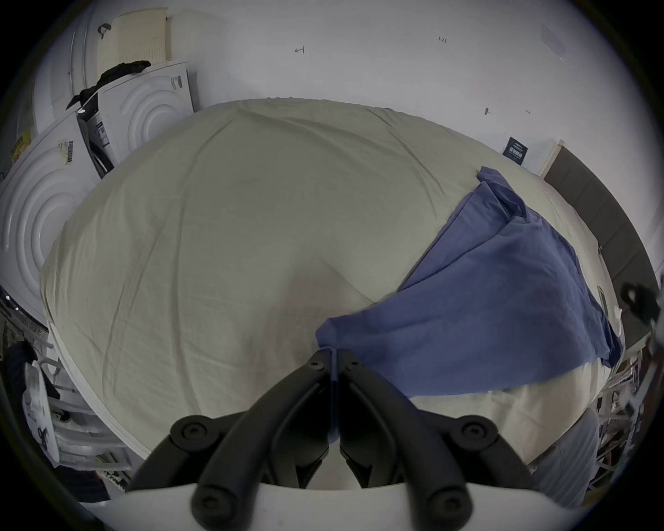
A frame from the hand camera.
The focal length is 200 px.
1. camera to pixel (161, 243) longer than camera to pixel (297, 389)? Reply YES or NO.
YES
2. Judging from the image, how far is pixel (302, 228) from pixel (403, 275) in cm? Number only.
11.0
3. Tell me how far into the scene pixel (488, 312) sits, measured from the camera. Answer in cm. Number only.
16.8
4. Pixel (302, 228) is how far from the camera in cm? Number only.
19.7
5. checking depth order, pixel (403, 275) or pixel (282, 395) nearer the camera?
pixel (282, 395)
